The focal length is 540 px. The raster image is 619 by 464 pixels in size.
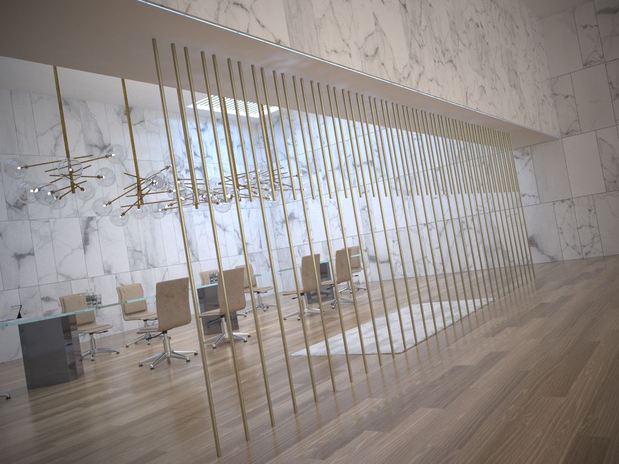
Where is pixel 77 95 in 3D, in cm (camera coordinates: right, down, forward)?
(-479, -281, 1106)

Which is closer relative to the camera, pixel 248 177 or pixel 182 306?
pixel 248 177

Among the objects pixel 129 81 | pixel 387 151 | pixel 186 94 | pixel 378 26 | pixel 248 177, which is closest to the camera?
pixel 248 177

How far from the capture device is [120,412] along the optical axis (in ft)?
14.7

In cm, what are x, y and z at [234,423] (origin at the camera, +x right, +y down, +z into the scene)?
(-51, 130, 365)

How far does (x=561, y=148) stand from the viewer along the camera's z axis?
11.0 meters

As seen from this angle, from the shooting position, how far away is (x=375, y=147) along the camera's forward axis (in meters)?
13.6

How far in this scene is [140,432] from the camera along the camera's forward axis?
12.4 feet

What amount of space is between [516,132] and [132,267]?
8.24 meters

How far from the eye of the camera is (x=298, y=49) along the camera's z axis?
12.6 ft

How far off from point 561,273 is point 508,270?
209 cm

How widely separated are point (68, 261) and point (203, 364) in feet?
28.2

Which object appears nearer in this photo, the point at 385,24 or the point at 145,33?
the point at 145,33

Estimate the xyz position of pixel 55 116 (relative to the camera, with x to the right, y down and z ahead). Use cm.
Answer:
(-514, -233, 1084)

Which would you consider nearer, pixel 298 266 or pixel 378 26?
pixel 378 26

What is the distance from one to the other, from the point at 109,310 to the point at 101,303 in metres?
4.57

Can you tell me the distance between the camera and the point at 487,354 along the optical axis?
14.3ft

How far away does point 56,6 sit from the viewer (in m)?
2.71

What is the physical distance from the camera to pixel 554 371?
363cm

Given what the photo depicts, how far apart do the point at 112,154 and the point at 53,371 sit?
9.58 ft

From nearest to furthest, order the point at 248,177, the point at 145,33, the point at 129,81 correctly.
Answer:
the point at 145,33, the point at 248,177, the point at 129,81

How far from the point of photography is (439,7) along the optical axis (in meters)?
6.34

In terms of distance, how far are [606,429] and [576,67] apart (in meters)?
10.0
